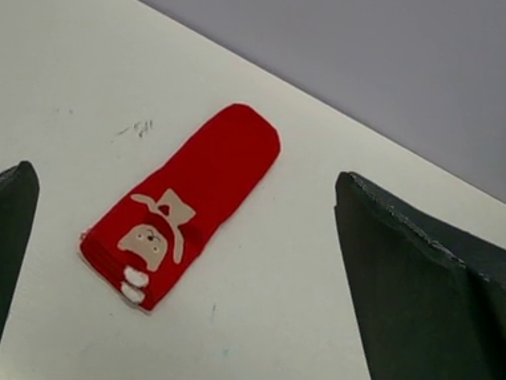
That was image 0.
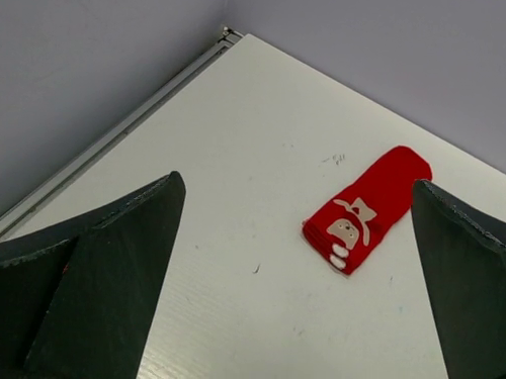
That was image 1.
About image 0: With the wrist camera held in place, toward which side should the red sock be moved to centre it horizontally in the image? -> right
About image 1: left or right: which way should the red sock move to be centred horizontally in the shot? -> left
